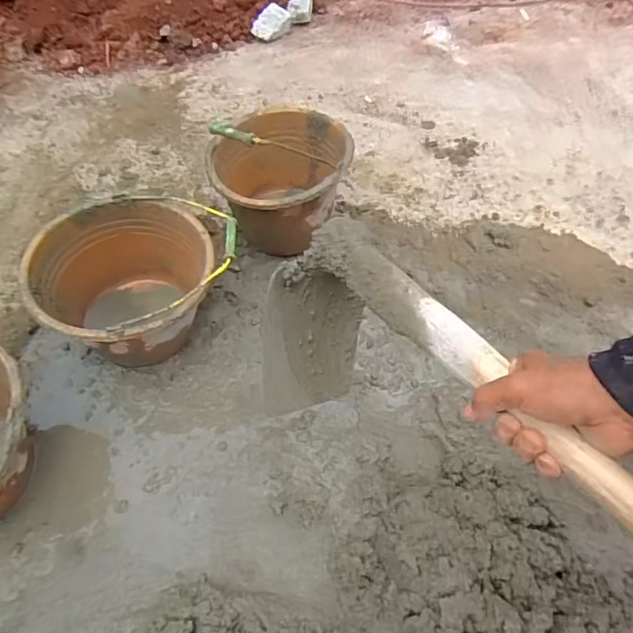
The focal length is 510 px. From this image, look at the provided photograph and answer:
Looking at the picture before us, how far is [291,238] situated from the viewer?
0.988 meters

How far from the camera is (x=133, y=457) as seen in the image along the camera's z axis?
31.03 inches

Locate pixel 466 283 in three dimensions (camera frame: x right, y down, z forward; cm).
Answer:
(29.2, -6.4, 100.3)

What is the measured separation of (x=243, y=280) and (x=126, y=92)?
2.366ft

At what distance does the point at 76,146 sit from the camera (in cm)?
118.5

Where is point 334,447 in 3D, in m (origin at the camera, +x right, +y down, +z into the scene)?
(0.027, 0.203, 0.798)

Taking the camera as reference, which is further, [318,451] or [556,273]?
[556,273]

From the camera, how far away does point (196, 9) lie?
1.419 m

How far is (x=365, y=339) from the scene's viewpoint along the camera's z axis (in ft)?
3.016

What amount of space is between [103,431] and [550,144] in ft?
3.878

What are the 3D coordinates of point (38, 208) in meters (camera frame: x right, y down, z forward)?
(-0.593, -0.231, 1.078)

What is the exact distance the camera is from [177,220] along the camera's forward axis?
819 mm

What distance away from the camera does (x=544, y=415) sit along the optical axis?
15.08 inches

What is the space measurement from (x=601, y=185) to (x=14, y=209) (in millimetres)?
1301

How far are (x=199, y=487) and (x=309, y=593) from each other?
0.707 feet

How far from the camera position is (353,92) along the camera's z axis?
4.479 feet

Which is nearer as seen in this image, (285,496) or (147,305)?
(285,496)

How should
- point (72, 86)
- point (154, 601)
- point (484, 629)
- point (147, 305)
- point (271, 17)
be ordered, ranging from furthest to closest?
point (271, 17) > point (72, 86) > point (147, 305) > point (154, 601) > point (484, 629)

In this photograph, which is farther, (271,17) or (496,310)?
(271,17)

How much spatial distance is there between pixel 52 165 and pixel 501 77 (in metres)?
1.182

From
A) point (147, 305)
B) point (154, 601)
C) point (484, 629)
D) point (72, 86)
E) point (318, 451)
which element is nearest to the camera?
point (484, 629)

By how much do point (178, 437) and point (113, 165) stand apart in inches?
27.28

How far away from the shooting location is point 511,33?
152.1 centimetres
